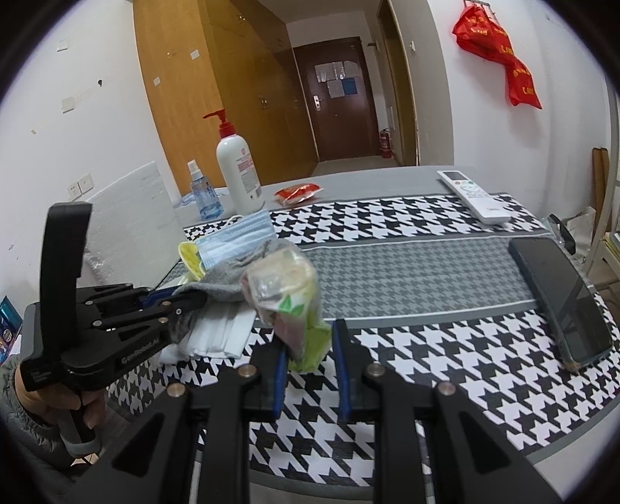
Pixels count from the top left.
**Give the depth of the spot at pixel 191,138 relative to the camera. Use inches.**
50.8 inches.

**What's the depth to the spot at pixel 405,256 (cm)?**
23.1 centimetres.

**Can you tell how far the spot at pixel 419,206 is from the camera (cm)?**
31.0 centimetres.

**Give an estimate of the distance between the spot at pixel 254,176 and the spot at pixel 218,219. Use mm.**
113 millimetres.

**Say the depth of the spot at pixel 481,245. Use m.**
0.215 metres.

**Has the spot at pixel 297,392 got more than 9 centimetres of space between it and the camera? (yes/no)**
Yes.

